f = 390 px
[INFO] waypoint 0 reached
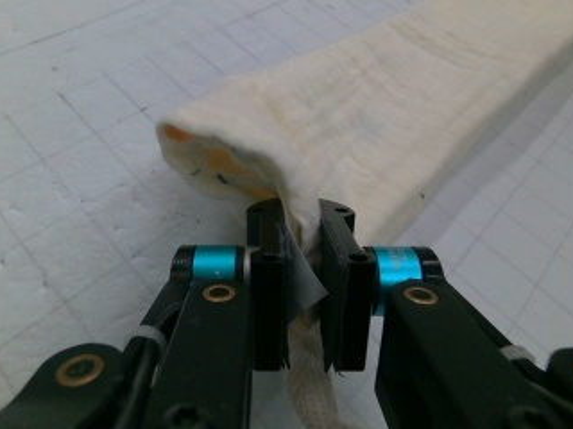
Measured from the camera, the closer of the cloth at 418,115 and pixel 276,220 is pixel 276,220.
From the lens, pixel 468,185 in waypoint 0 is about 161 millimeters away.
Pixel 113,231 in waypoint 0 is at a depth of 118 millimeters.
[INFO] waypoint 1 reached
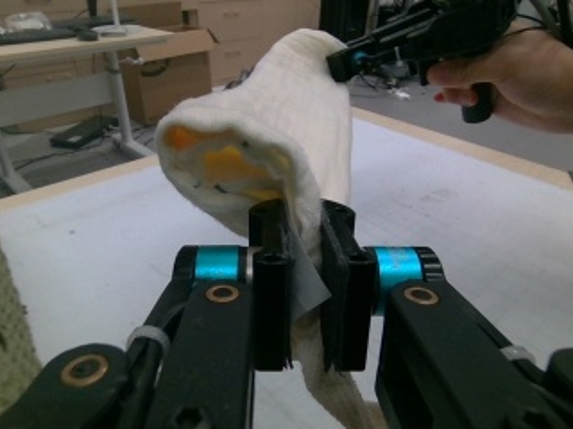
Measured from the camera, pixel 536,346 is 303 millimeters away.
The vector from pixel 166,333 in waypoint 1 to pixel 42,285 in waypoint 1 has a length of 331 millimeters.
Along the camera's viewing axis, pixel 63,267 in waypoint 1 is 352 millimeters out.
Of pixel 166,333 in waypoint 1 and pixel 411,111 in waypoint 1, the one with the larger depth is pixel 411,111 in waypoint 1.
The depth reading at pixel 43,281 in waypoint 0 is 106 millimeters.
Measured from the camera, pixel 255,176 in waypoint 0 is 99 millimeters away.
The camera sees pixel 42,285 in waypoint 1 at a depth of 330 millimeters.
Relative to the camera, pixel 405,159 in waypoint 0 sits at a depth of 122 millimeters.
